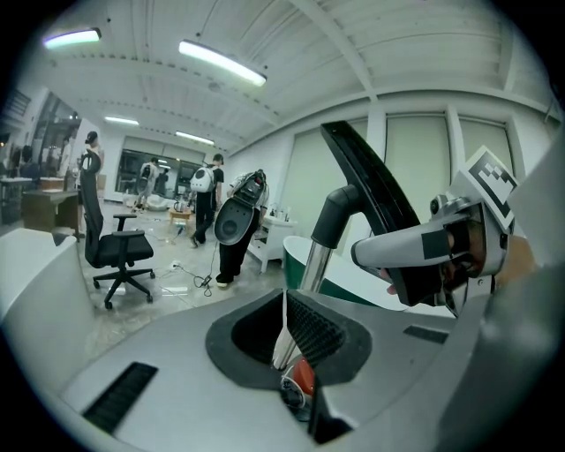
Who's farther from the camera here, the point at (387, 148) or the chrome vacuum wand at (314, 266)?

point at (387, 148)

